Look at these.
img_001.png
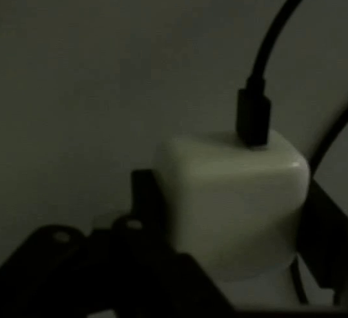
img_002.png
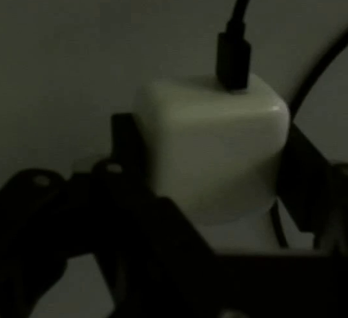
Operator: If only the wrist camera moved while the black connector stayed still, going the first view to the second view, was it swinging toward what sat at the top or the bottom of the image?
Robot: the bottom
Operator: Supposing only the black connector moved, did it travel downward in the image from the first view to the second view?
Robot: no
